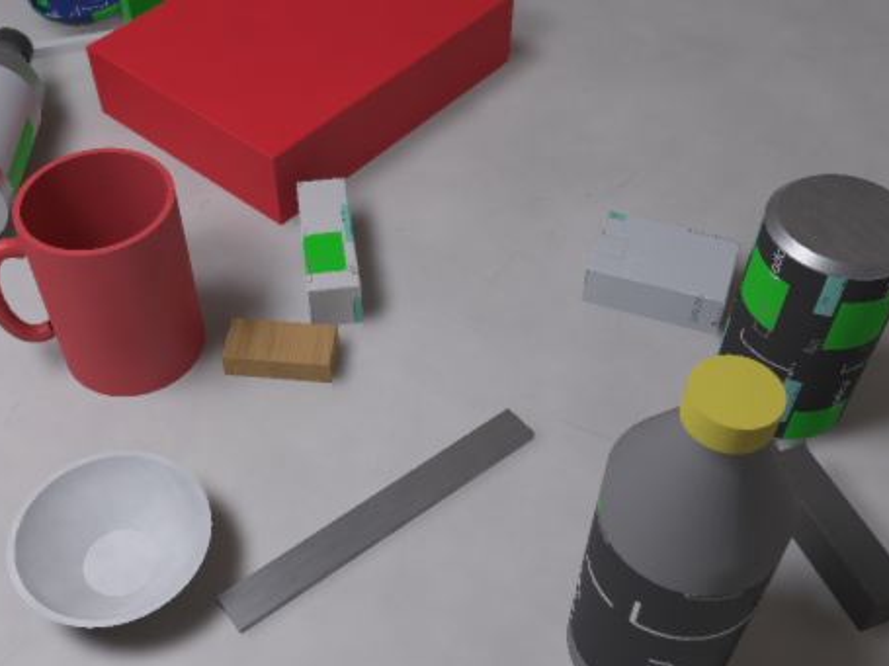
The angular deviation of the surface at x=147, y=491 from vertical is 45 degrees.
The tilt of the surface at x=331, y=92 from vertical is 90 degrees.
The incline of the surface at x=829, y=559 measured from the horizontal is 89 degrees.
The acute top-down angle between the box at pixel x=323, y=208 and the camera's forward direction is 11 degrees.
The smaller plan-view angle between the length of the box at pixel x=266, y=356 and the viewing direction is 87 degrees.
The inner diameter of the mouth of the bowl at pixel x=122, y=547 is 0.085 metres.
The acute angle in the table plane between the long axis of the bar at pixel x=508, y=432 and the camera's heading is 49 degrees.
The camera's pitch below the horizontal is 48 degrees.
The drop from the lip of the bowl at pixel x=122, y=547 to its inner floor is 0.026 metres.
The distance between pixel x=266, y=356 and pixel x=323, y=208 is 0.104 metres.
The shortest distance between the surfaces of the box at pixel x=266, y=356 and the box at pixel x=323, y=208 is 0.010 metres.
